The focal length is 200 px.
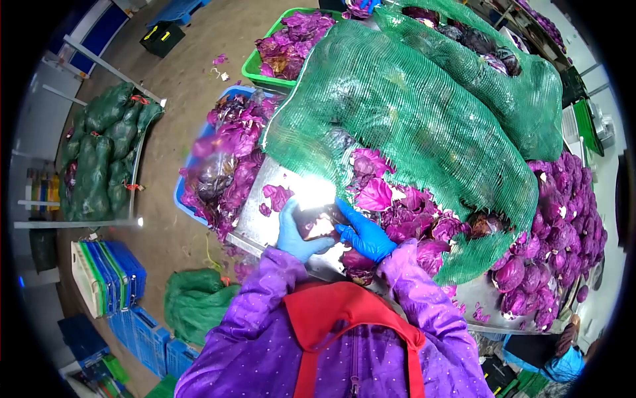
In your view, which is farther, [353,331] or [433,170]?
[433,170]

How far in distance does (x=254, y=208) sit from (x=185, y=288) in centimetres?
117.2

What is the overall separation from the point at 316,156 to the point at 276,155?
0.099 meters

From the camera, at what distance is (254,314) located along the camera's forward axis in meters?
0.321

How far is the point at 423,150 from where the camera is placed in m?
0.438

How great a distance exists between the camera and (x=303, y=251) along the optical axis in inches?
15.62

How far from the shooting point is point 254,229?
1.693ft

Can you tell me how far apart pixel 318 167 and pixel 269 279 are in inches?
11.16

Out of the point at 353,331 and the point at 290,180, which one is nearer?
the point at 353,331

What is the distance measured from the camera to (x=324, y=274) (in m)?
0.513

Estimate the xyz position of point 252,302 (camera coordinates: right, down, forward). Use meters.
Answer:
(-0.126, 0.190, 0.334)

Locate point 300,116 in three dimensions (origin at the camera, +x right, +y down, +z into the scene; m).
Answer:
(-0.044, -0.189, 0.428)

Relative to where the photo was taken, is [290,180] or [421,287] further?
[290,180]

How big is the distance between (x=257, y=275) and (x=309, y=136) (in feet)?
1.076

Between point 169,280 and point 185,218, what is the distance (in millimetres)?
493

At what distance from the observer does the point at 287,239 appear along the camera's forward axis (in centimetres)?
40.1

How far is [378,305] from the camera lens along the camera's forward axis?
0.885 feet

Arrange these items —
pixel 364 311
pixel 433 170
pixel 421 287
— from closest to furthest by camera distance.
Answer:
pixel 364 311 → pixel 421 287 → pixel 433 170

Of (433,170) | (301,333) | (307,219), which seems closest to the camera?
(301,333)

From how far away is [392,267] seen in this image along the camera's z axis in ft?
1.091

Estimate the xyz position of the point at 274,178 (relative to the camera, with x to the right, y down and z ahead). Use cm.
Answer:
(-11.8, -5.7, 52.2)

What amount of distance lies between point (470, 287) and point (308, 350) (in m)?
0.593

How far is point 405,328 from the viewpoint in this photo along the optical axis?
9.71 inches
